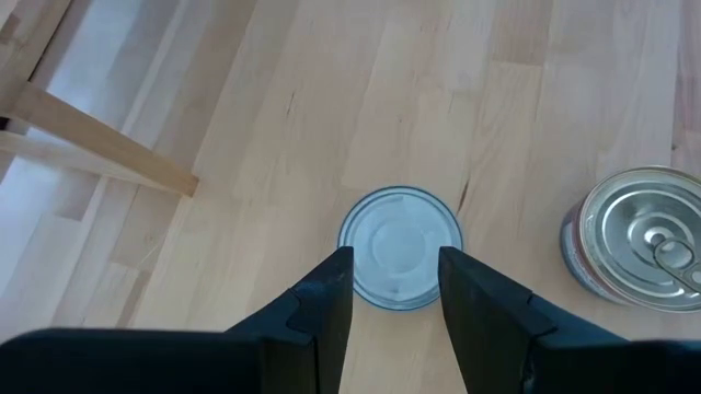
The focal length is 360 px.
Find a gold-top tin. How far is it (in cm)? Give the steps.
Position in the image: (640, 235)
Endpoints: (630, 170), (630, 303)
Span in pixels = 303 - 170 = 133 px
True span ≈ 8.0 cm
Distance from the camera = focal length · true span / span in pixels = 360 · 8.0 / 133 = 21.7 cm
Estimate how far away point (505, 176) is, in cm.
27.0
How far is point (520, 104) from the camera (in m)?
0.283
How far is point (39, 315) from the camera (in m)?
0.303
